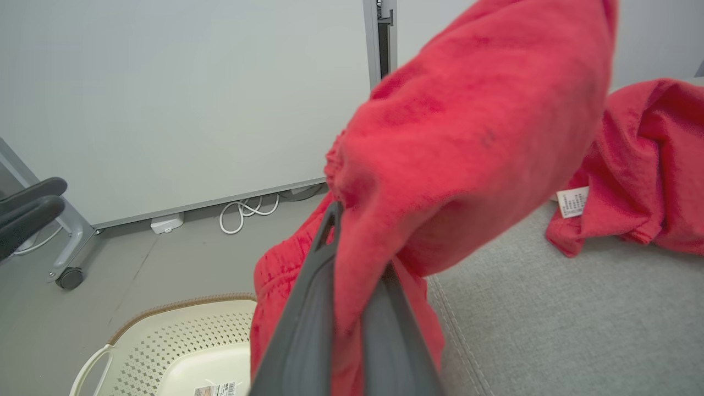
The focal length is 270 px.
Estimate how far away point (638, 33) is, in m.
0.688
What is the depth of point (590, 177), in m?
0.212
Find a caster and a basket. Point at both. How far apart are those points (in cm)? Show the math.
Caster: pixel (69, 278), depth ≈ 71.4 cm
Basket: pixel (181, 352), depth ≈ 52.0 cm
Offset in the image plane ≈ 46.3 cm
Depth offset = 71.4 − 52.0 = 19.4 cm
Straight-line distance = √(offset in the image plane² + depth offset²) = √(46.3² + 19.4²) = 50.2 cm
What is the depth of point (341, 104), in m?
0.719
